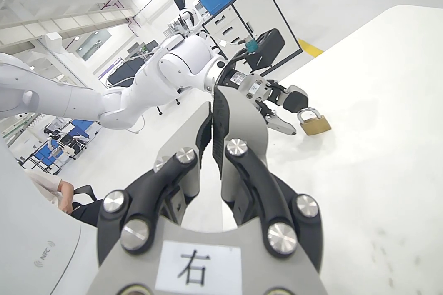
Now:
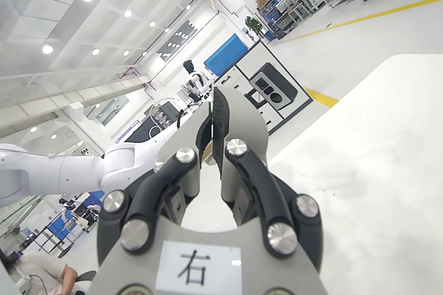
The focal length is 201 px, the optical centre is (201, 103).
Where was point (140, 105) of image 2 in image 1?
[123, 41]
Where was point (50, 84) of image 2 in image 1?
[23, 10]
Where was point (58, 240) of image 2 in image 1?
[45, 166]
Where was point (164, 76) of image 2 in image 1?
[150, 12]
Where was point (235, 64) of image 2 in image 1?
[231, 4]
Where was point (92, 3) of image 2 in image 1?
out of view
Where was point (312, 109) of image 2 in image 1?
[300, 59]
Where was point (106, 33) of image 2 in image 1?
out of view
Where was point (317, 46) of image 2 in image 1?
out of view
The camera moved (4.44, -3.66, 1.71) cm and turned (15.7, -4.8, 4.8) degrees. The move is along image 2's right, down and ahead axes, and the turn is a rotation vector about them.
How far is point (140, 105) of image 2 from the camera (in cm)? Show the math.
In image 1: (123, 41)
Lens distortion: small
With the camera's turn undone = (123, 41) rotated by (-15.7, 4.8, -4.8) degrees = (142, 104)
Shift in x = 142 - 140 = 2 px, too small to triangulate
Depth ≈ 589.1 cm
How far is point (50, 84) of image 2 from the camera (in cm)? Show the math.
In image 1: (23, 10)
Lens distortion: too large to triangulate
Depth ≈ 429.2 cm
